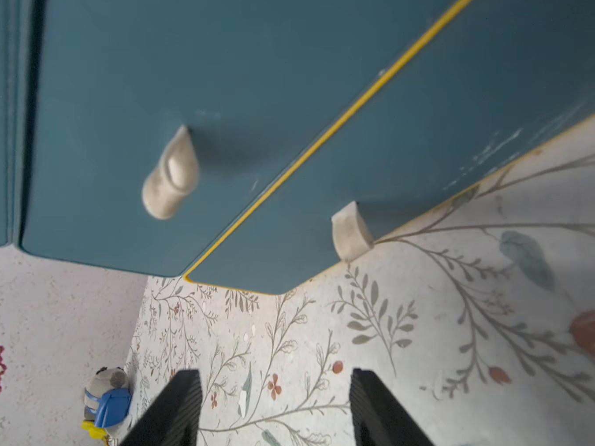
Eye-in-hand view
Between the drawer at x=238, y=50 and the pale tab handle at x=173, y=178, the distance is 3.3 centimeters.
